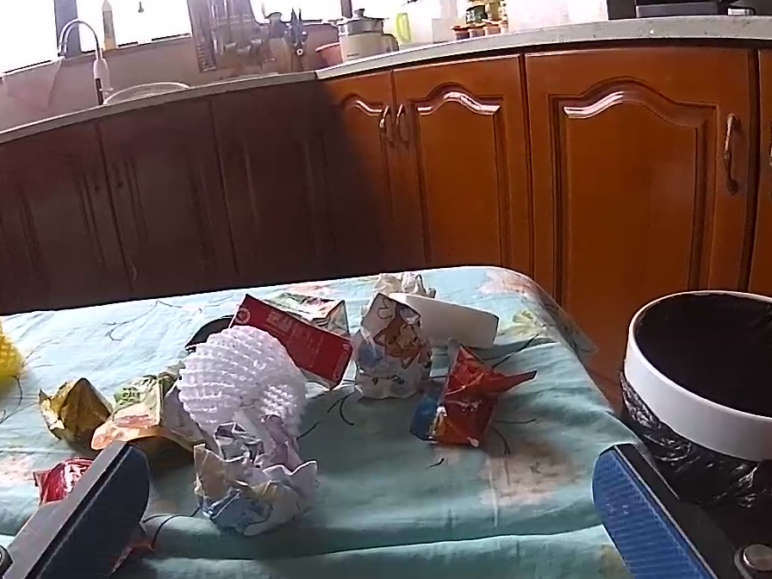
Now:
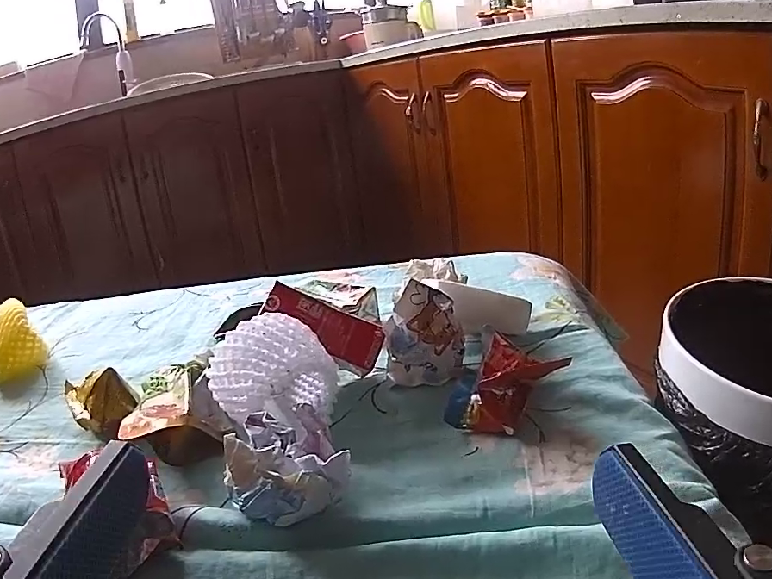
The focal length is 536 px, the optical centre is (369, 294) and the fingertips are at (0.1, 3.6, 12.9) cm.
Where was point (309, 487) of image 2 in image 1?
[276, 497]
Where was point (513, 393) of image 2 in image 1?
[479, 405]
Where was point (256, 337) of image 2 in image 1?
[226, 349]
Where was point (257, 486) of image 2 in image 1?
[226, 495]
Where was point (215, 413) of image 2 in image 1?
[186, 423]
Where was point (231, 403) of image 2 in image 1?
[201, 414]
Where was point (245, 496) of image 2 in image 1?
[214, 505]
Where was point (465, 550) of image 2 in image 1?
[430, 558]
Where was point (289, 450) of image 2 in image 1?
[258, 460]
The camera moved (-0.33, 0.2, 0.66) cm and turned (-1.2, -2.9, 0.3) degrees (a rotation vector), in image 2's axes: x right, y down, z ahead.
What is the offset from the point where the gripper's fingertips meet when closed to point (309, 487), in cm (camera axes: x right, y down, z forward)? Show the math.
In image 1: (276, 497)
Lens distortion: small
With the camera's turn undone = (276, 497) rotated by (1.2, 2.9, -0.3) degrees = (305, 483)
Shift in x = 305 − 309 = -4 px, too small to triangulate
Estimated depth ≈ 23.4 cm
Right of the camera ≈ -2.8 cm
Down from the camera ≈ 8.9 cm
From the fingertips = (right, down, depth) − fingertips = (-2.8, 8.9, 23.4) − (0.1, 3.6, 12.9) = (-2.9, 5.3, 10.5) cm
Is that point where the fingertips would close? no
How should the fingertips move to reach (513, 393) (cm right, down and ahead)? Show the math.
In image 1: (479, 405)
Lens distortion: small
With the camera's turn undone = (479, 405) rotated by (1.2, 2.9, -0.3) degrees = (508, 394)
Shift in x = 508 − 513 = -5 px, too small to triangulate
Estimated depth ≈ 31.9 cm
Right of the camera ≈ 8.9 cm
Down from the camera ≈ 6.1 cm
From the fingertips = (right, down, depth) − fingertips = (8.9, 6.1, 31.9) − (0.1, 3.6, 12.9) = (8.8, 2.5, 19.0) cm
Is that point where the fingertips would close? no
